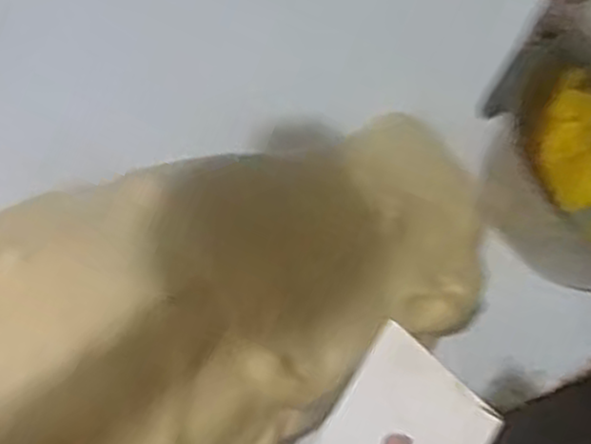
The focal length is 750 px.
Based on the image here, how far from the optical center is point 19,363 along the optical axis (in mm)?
613

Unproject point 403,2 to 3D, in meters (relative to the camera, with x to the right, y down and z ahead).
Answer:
(0.160, -0.329, 1.145)

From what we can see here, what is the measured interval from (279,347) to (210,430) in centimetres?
9.1

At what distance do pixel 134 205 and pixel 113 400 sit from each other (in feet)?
0.586

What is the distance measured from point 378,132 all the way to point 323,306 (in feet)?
0.775

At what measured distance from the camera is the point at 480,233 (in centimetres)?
82.2

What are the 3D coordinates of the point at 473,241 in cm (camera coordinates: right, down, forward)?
(17.9, 1.9, 79.2)

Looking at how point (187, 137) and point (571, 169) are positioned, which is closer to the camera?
point (571, 169)

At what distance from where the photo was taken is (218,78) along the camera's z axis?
1.170 m

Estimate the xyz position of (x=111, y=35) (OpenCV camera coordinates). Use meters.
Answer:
(-0.279, -0.283, 1.115)

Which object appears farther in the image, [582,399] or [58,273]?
[582,399]

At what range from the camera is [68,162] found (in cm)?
115.2

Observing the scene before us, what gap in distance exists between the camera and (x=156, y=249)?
0.668 metres

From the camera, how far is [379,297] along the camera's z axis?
2.360 feet

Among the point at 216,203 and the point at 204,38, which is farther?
the point at 204,38

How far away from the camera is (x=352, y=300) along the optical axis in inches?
27.60

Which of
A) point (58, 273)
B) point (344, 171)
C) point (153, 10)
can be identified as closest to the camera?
point (58, 273)

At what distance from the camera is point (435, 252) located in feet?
2.505

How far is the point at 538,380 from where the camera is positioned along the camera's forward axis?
0.766 meters

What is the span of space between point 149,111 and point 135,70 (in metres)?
0.068

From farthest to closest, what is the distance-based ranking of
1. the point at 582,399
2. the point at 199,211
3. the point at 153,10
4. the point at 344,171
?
the point at 582,399 → the point at 153,10 → the point at 344,171 → the point at 199,211

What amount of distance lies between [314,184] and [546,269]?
10.34 inches

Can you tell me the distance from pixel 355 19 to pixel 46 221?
0.659 meters
